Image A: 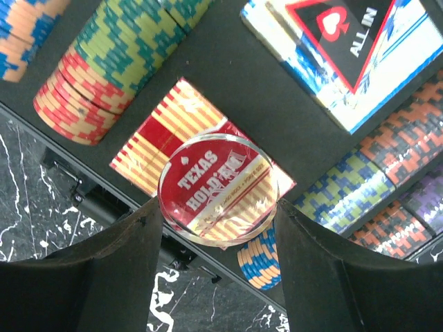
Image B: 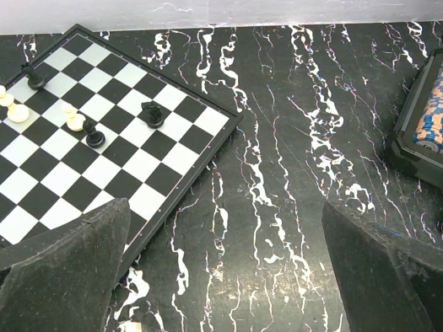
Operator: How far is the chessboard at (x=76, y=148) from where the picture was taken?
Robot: 0.43 metres.
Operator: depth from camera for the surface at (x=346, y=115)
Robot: 0.50 metres.
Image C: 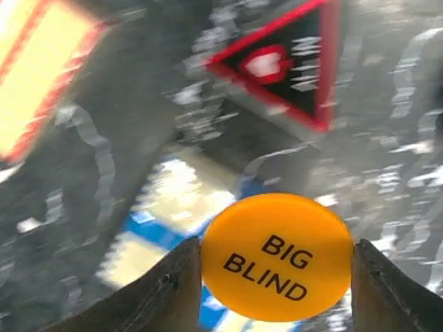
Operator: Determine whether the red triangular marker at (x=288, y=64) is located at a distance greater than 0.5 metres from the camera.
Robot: No.
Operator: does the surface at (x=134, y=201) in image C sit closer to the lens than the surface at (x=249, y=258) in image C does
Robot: No.
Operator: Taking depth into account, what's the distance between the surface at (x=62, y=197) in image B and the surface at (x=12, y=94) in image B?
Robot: 0.19 metres.
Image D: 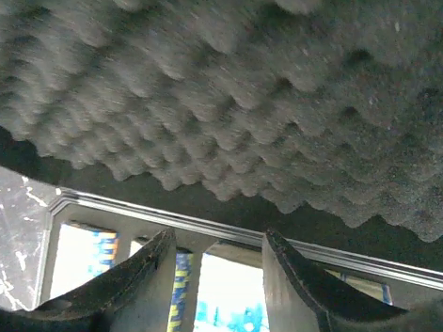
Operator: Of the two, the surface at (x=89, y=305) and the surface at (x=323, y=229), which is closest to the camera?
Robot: The surface at (x=89, y=305).
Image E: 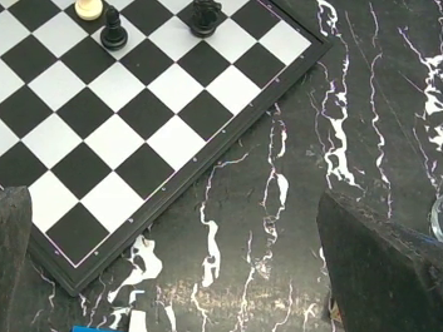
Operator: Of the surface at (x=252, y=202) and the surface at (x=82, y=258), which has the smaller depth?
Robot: The surface at (x=82, y=258).
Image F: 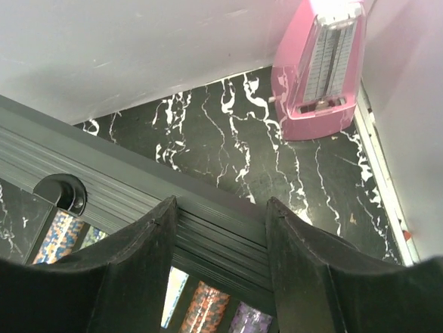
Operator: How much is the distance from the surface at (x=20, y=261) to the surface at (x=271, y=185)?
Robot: 0.39 metres.
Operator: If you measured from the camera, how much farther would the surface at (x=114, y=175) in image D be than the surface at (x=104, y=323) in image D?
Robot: 0.15 metres.
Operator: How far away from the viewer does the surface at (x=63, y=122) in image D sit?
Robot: 0.17 metres.
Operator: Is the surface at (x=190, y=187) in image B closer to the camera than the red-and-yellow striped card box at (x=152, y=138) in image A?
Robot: No.
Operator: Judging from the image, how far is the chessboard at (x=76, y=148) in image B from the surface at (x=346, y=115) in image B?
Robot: 0.39 metres.
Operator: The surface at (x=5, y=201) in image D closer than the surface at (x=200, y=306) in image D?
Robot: No.
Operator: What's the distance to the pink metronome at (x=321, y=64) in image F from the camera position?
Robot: 0.27 metres.
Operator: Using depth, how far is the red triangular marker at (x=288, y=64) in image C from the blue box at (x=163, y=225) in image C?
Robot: 0.08 metres.
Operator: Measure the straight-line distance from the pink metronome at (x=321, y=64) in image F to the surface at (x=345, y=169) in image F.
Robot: 0.17 metres.
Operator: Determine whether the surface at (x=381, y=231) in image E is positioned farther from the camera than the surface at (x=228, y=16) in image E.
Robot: No.
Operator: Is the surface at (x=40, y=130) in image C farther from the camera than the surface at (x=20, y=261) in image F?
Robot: No.
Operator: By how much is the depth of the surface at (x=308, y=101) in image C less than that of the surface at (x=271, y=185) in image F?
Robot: 0.20 metres.
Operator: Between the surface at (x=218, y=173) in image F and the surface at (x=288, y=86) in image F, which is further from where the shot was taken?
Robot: The surface at (x=218, y=173) in image F.
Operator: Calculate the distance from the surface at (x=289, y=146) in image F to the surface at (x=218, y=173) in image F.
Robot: 0.10 metres.
